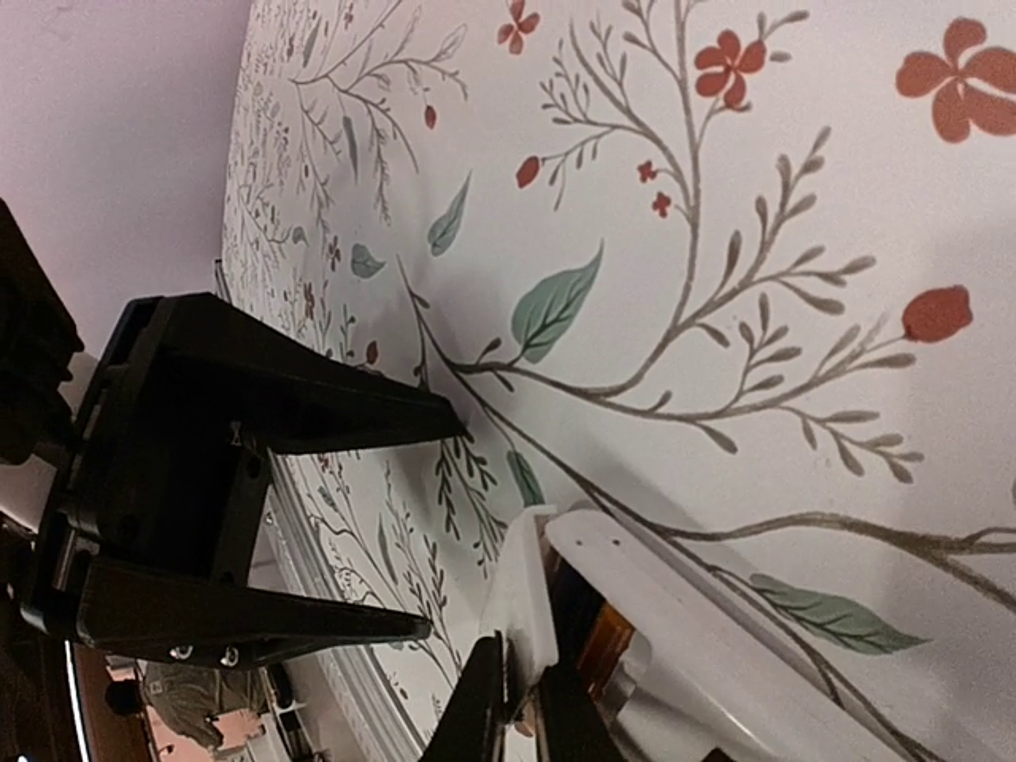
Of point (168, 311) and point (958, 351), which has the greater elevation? Point (168, 311).
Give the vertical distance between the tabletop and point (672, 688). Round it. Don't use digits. Two centimetres.
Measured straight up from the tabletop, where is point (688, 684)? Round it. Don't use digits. Two centimetres.
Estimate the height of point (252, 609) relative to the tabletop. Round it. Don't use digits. Six centimetres.
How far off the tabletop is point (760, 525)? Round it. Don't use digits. Zero centimetres.
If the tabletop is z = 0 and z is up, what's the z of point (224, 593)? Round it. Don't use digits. Seven centimetres.
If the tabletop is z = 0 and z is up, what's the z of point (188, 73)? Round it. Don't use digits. Five centimetres.
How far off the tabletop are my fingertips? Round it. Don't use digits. Two centimetres.
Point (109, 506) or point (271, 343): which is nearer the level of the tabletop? Point (271, 343).
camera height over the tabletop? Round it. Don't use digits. Seven centimetres.
